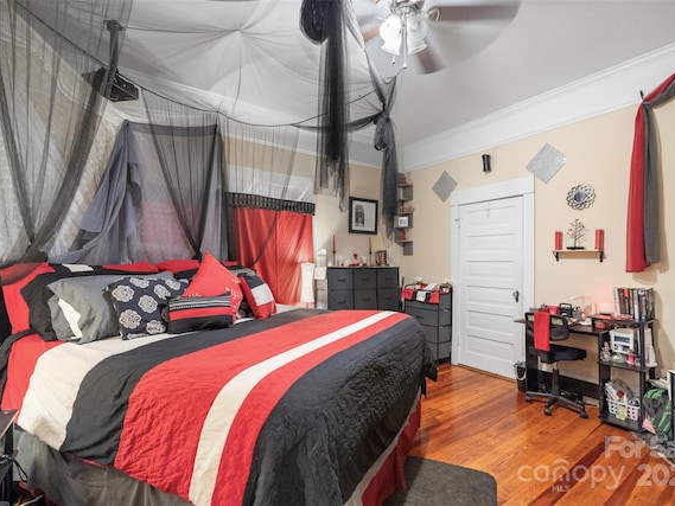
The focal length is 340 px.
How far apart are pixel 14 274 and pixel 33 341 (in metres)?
0.43

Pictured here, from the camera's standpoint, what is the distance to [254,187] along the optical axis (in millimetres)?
2920

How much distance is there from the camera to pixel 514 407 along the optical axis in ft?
9.30

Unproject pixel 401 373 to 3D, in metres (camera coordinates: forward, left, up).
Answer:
(1.78, -0.34, -0.64)

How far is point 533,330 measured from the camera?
116 inches

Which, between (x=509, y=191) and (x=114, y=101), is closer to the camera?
(x=114, y=101)

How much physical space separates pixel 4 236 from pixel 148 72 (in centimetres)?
121

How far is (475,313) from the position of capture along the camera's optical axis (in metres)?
3.91

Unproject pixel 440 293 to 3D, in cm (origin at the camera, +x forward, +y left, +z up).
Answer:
(398, -124, -48)

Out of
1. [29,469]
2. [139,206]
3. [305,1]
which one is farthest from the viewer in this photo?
[139,206]

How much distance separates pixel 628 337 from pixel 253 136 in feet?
11.0

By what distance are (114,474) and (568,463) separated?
245 centimetres

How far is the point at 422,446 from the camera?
2.25 meters

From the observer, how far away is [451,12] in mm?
1783

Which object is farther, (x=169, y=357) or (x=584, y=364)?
(x=584, y=364)

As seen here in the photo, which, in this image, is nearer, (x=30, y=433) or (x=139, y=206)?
(x=30, y=433)

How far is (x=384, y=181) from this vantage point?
7.93 ft

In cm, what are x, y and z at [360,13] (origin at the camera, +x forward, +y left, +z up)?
(176, -12, 126)

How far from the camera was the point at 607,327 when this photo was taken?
2.68 meters

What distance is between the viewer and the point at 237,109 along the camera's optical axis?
2.49m

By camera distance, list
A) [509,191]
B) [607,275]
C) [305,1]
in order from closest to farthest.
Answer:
[305,1], [607,275], [509,191]

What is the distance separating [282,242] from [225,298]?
1.23 meters

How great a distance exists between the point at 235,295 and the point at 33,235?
116 centimetres
